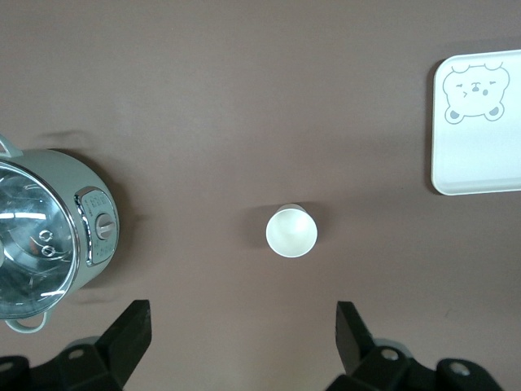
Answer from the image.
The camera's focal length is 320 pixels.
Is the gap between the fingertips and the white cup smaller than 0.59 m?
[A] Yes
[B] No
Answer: A
